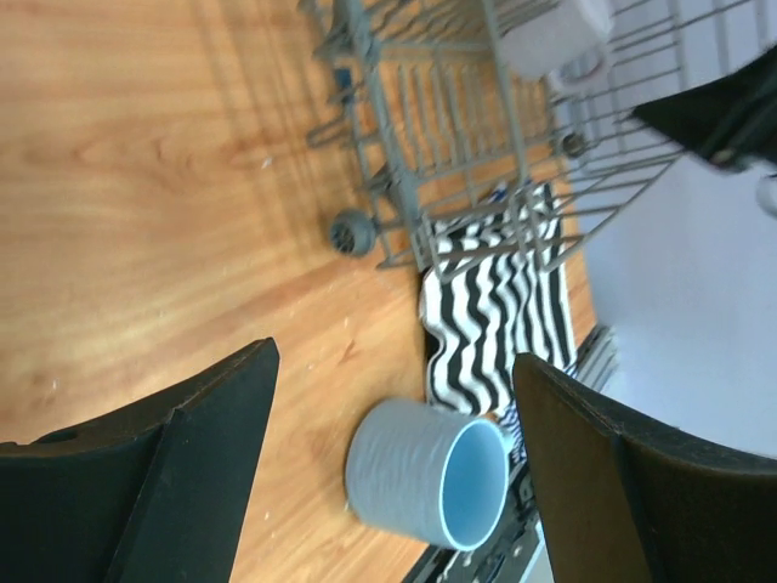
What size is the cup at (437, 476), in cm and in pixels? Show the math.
Physical size ~ 12.5 cm
Edge pixels: (349, 454), (506, 494)
Apparent size = sqrt((506 - 349)**2 + (494 - 454)**2) = 162 px
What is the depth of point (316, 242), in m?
0.345
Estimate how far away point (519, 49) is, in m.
0.451
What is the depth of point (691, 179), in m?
0.677
